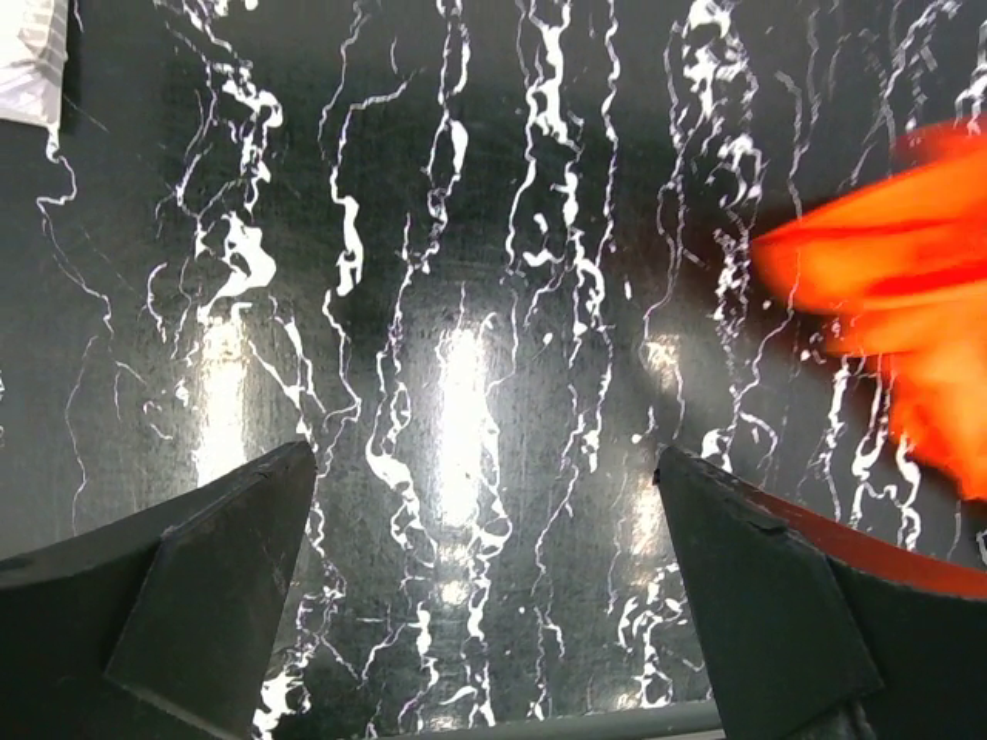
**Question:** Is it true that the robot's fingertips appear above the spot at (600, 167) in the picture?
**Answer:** no

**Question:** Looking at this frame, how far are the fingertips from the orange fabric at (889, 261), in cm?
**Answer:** 24.7

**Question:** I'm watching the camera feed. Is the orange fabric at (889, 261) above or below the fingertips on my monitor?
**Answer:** above

